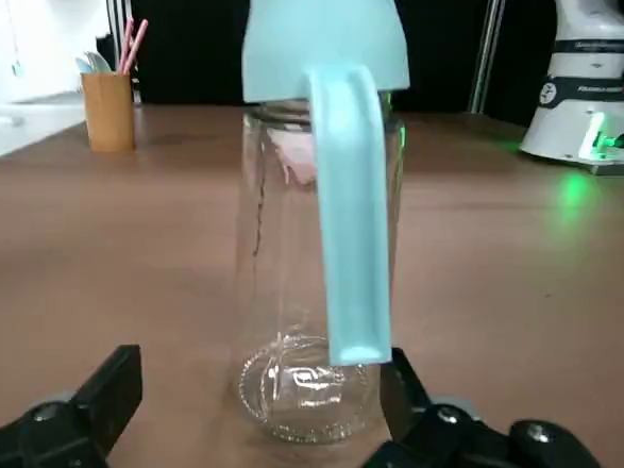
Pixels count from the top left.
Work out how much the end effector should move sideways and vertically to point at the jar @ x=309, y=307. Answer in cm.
1.8 cm to the right, 0.8 cm up
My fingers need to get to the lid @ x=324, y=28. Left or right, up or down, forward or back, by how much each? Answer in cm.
2.1 cm to the right, 11.5 cm up, 0.6 cm back
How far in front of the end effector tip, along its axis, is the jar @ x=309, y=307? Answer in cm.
2.6 cm
